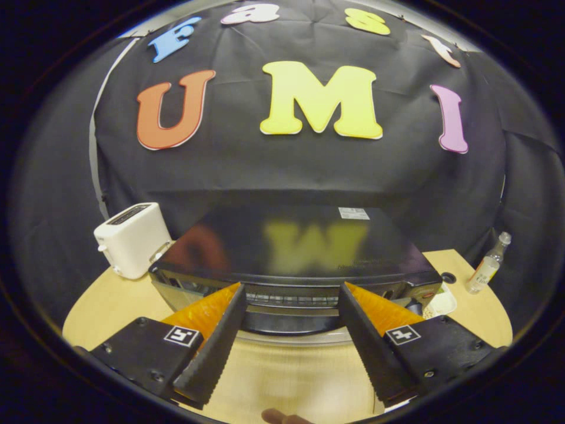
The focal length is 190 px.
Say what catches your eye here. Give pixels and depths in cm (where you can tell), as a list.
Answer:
- square black-and-white marker [182, 335]: 5.9 cm
- toaster oven [296, 258]: 19.1 cm
- bottle [489, 263]
- table [288, 376]
- blocky mount [146, 353]

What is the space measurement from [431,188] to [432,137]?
0.195 meters

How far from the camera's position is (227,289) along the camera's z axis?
5.24 inches

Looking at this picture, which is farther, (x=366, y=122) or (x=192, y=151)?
(x=192, y=151)

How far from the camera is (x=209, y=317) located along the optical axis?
0.296 feet

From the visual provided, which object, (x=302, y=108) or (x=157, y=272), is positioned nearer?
(x=157, y=272)

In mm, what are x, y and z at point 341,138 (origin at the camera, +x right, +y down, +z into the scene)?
(154, -229, 457)

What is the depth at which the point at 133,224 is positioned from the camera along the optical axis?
1.195 ft

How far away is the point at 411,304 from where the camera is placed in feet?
0.485

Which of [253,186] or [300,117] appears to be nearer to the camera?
[300,117]

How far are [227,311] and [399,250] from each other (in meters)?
0.201

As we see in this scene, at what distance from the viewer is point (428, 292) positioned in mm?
139

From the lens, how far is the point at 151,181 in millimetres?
522

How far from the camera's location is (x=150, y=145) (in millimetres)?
476

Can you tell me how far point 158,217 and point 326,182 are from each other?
1.643 ft

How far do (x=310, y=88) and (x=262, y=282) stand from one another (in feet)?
1.759

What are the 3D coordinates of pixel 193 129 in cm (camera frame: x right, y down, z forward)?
(-26.7, -27.7, 46.4)

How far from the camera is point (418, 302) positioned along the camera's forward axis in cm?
14.7
